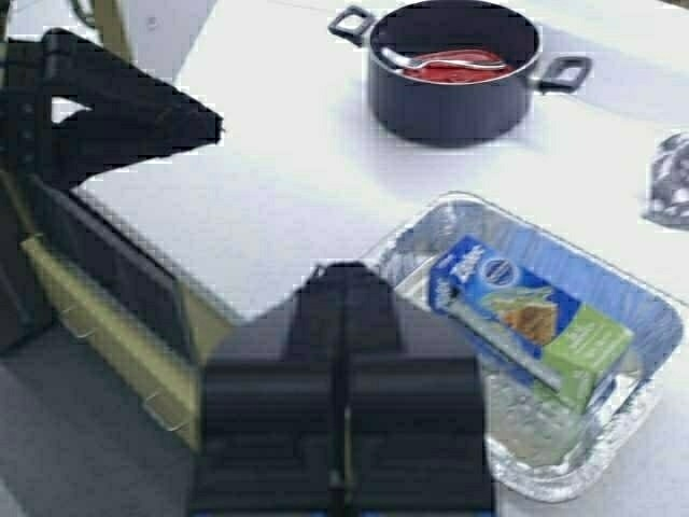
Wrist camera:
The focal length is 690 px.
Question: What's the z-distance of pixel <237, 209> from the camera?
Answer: 811mm

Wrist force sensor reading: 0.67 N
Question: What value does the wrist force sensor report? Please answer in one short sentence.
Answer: The wrist force sensor reports 0.67 N.

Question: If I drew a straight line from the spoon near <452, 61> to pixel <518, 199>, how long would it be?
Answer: 228mm

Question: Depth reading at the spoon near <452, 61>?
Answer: 924mm

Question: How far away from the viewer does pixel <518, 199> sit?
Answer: 817mm

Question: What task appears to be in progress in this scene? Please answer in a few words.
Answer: Handling kitchen items

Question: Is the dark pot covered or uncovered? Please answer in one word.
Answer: Uncovered

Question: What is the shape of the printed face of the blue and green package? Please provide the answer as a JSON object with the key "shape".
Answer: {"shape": "rectangular"}

